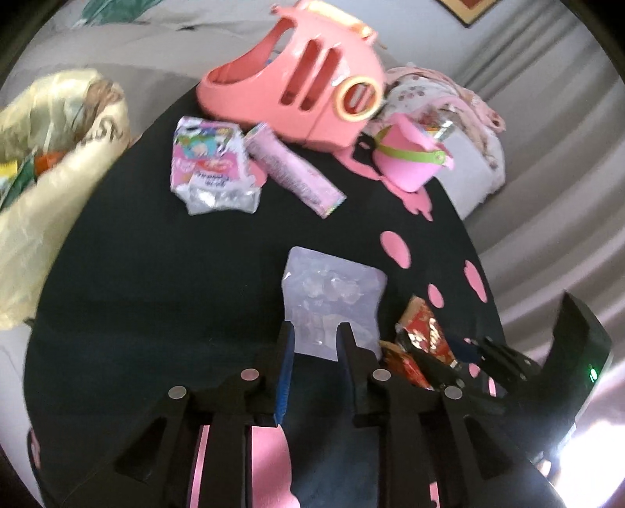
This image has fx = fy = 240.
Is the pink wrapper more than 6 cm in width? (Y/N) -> N
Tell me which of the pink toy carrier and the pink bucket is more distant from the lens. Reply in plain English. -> The pink bucket is farther.
